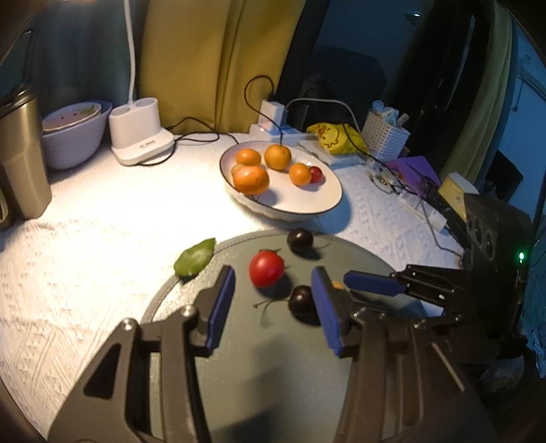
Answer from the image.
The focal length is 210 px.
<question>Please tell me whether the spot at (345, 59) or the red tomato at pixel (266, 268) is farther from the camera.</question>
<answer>Probably the spot at (345, 59).</answer>
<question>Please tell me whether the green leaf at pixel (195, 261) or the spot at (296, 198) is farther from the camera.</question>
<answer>Probably the spot at (296, 198).</answer>
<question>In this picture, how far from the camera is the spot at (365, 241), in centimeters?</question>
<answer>It's about 26.9 cm away.</answer>
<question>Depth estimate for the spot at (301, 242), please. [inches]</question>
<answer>8.2 in.</answer>
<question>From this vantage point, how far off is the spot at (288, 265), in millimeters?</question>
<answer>I'd estimate 207 mm.</answer>
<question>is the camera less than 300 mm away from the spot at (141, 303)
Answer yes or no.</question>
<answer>yes</answer>
